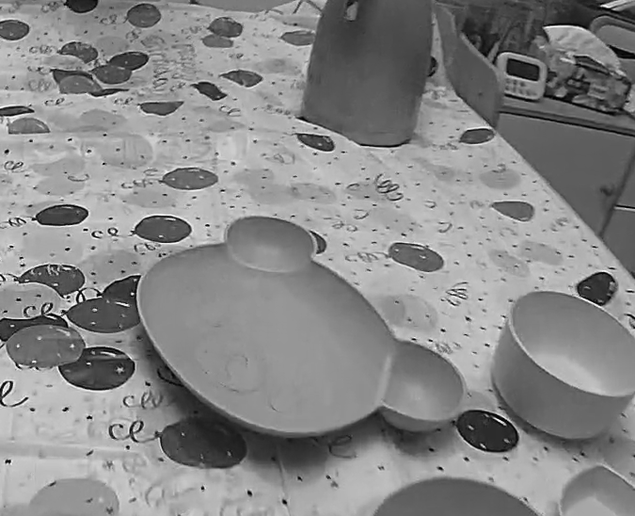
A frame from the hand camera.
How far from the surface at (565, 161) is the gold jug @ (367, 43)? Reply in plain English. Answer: The surface at (565, 161) lies at a distance from the gold jug @ (367, 43) of about 45.9 cm.
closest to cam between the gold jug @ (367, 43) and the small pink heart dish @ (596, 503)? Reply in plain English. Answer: Comparing the gold jug @ (367, 43) with the small pink heart dish @ (596, 503), the nearer to the camera is the small pink heart dish.
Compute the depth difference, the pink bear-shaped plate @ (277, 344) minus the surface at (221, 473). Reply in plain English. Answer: The extra depth of the pink bear-shaped plate @ (277, 344) over the surface at (221, 473) is 10.4 cm.
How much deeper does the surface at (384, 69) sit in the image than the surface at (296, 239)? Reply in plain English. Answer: With the surface at (296, 239) set to zero depth, the surface at (384, 69) sits at 21.4 cm.
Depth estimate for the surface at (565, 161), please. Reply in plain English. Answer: As far as I can tell, the surface at (565, 161) is 106.1 cm from the camera.
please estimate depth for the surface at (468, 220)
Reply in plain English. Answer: The surface at (468, 220) sits 67.8 cm from the camera.
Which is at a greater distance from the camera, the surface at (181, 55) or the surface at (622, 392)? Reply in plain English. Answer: Out of the surface at (181, 55) and the surface at (622, 392), the one further from the camera is the surface at (181, 55).
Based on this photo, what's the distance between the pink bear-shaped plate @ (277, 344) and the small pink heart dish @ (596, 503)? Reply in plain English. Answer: The vector from the pink bear-shaped plate @ (277, 344) to the small pink heart dish @ (596, 503) has a length of 24.4 cm.
